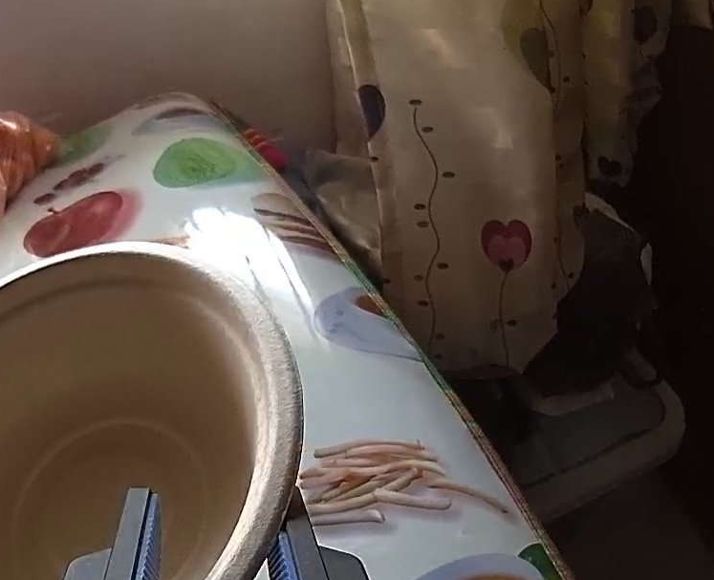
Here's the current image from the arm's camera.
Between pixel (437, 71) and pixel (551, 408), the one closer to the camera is pixel (437, 71).
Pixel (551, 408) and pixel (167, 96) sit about 53.5 cm from each other.
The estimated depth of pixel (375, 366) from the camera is 26.0 cm.
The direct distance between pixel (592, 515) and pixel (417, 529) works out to 71.4 cm.
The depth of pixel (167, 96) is 57.0 cm.
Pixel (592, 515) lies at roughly 77.9 cm from the camera.
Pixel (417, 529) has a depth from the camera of 19.4 cm.
